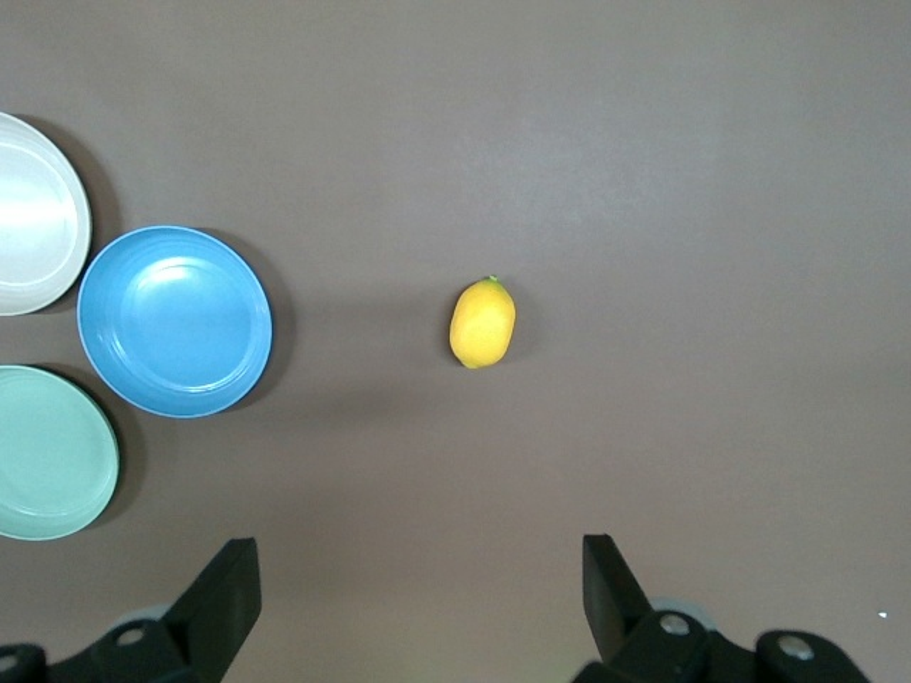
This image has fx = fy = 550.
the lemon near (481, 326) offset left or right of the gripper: Right 3.6 cm
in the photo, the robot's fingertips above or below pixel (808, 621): Above
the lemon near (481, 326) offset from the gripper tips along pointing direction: 37.1 cm
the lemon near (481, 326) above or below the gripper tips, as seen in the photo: Above
